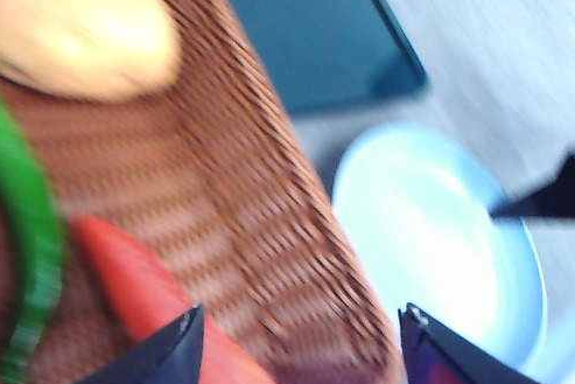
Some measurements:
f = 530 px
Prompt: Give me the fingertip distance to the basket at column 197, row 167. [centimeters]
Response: About 19.8 centimeters straight-line.

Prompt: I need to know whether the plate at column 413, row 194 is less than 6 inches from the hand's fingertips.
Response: Nope.

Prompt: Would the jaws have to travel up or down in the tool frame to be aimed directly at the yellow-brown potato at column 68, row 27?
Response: It's up in the gripper's frame.

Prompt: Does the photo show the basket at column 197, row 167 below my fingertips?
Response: Nope.

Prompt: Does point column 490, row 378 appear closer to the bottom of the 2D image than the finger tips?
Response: Yep.

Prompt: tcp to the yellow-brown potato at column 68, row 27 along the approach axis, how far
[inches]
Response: 5.8 inches ahead.

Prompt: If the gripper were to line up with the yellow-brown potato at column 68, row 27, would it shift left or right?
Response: The yellow-brown potato at column 68, row 27? left.

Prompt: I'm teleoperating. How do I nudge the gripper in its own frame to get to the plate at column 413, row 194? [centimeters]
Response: It's 8.8 centimeters to the right, 6.0 centimeters down and 28.8 centimeters forward.

